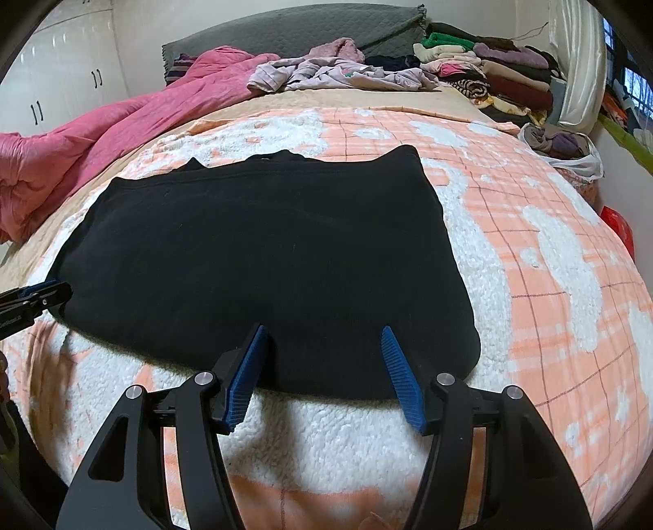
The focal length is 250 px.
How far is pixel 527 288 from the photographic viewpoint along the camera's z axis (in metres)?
0.141

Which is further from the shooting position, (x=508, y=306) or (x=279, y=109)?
(x=279, y=109)

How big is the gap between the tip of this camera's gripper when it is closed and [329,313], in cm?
1.3

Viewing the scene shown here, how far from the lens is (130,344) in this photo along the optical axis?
128 mm

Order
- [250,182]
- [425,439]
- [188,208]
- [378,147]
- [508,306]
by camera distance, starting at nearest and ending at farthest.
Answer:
[425,439]
[508,306]
[188,208]
[250,182]
[378,147]

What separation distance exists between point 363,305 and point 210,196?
17.5 centimetres

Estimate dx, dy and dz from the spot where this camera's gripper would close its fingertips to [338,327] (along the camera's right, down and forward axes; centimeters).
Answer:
(0.6, -0.6, -0.2)

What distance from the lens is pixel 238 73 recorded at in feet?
2.645

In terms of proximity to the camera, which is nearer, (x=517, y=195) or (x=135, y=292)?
(x=135, y=292)

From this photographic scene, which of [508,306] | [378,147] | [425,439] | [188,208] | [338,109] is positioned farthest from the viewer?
[338,109]

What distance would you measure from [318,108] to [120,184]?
439mm

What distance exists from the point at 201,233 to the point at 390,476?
0.203 meters

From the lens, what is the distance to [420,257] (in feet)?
0.490

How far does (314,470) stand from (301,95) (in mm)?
868

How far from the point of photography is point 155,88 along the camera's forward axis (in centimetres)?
149.7

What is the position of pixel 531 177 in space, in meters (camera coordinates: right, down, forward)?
(0.313, -0.137, 0.264)

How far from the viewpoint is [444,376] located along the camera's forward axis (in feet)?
0.240

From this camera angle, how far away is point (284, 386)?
115mm

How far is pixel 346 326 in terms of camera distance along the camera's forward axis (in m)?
0.128

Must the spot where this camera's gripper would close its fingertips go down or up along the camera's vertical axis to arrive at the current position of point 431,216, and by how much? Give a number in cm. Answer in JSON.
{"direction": "up", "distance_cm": 7.5}

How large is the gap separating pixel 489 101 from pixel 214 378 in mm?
1643

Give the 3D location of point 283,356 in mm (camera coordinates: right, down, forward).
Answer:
(-21, 45, 121)

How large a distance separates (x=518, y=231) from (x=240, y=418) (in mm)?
255

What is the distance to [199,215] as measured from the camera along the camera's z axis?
19.4 cm

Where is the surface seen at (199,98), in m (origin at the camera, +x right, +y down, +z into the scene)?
(-0.441, -0.599, 0.655)

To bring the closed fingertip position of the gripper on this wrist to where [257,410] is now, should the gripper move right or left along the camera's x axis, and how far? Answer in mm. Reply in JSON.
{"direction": "left", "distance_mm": 36}
